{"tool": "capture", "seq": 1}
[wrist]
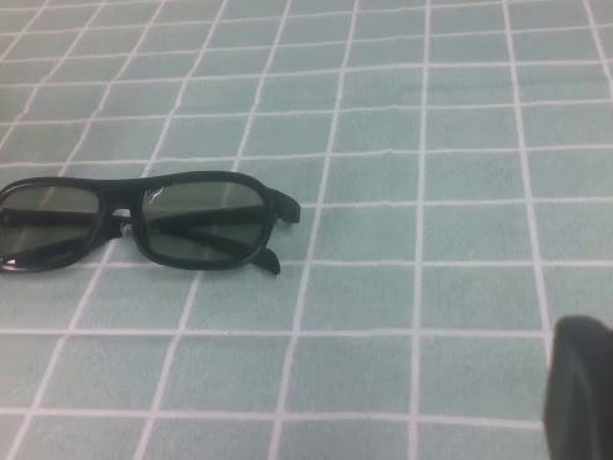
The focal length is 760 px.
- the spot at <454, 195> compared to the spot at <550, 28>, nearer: the spot at <454, 195>
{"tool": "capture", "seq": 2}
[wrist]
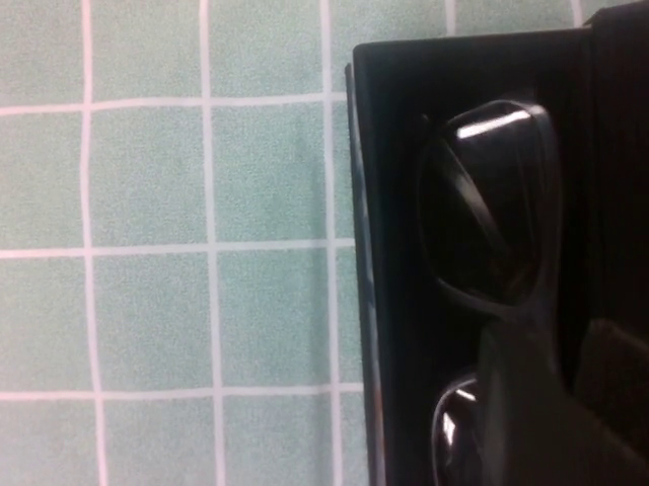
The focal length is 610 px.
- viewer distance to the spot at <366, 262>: 17.0 cm
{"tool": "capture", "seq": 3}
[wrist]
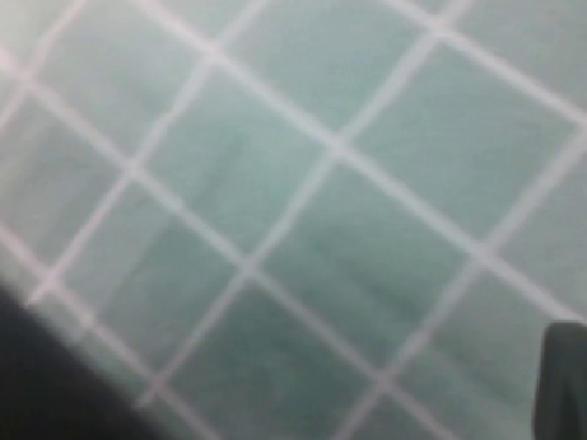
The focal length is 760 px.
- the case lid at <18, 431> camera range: 21.8 cm
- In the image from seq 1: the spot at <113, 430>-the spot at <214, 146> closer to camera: the spot at <113, 430>
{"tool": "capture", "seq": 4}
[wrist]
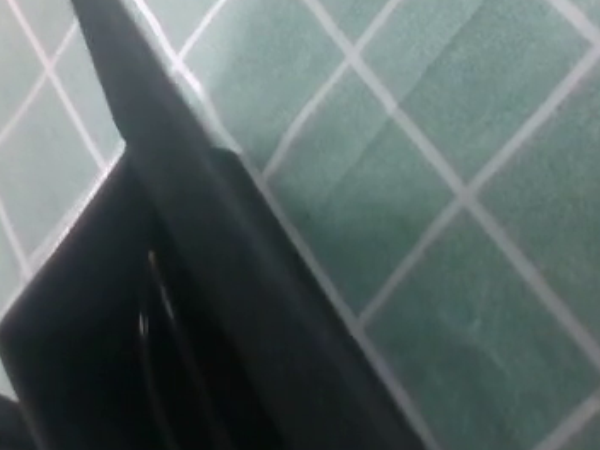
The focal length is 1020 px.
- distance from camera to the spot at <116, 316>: 23.6 cm
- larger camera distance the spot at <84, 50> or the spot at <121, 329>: the spot at <84, 50>
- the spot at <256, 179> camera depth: 24.7 cm
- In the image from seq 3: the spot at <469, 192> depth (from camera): 19.2 cm
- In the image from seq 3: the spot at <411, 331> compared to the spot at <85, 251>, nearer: the spot at <411, 331>
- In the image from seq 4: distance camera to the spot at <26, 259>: 31.1 cm
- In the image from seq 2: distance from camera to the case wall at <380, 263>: 16.3 cm
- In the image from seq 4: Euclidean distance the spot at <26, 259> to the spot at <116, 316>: 8.6 cm
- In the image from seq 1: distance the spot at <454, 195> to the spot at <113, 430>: 18.0 cm
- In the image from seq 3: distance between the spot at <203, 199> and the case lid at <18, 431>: 8.5 cm
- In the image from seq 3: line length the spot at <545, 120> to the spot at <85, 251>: 13.1 cm
